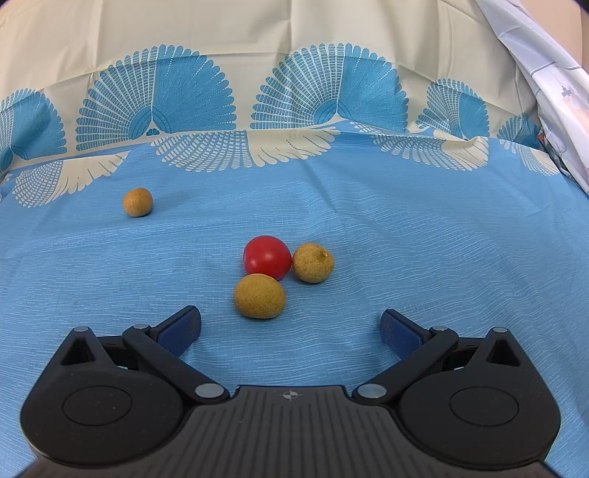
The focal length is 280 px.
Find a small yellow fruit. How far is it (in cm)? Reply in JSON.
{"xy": [258, 296], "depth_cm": 14.2}
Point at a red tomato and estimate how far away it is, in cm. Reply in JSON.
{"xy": [267, 254], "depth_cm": 16.6}
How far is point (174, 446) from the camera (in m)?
0.04
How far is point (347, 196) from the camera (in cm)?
24.3
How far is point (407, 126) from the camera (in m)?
0.42
